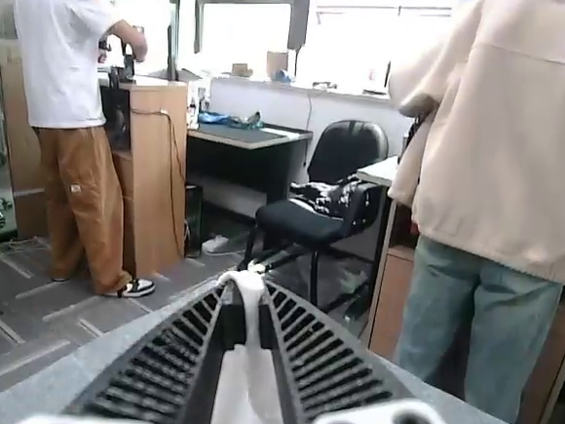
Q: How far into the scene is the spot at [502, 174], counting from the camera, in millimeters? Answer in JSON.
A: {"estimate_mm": 895}
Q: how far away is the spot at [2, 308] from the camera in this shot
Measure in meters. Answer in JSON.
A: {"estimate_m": 1.912}
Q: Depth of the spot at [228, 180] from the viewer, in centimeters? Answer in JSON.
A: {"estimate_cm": 272.6}
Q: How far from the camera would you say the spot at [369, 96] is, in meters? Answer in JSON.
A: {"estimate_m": 2.323}
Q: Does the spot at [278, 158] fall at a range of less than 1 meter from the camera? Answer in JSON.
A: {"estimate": false}
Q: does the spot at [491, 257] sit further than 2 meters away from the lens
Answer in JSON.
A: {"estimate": false}
